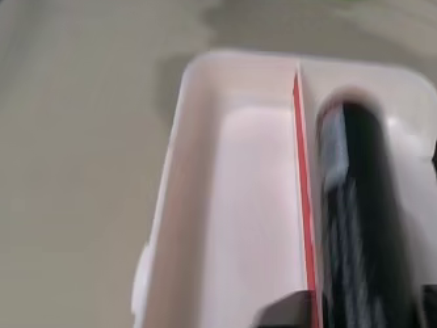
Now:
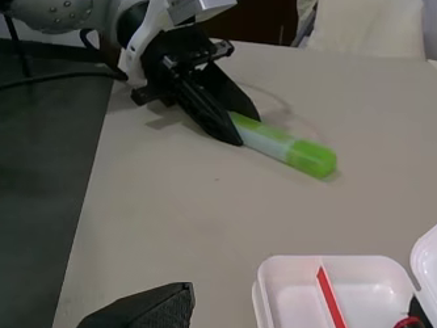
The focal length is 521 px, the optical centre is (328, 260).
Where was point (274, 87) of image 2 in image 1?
out of view
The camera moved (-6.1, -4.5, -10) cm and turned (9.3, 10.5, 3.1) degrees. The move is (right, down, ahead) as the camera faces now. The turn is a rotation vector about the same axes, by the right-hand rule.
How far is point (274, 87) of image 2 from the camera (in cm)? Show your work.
Same point in image 1: out of view, so can't triangulate
Depth ≈ 56.1 cm
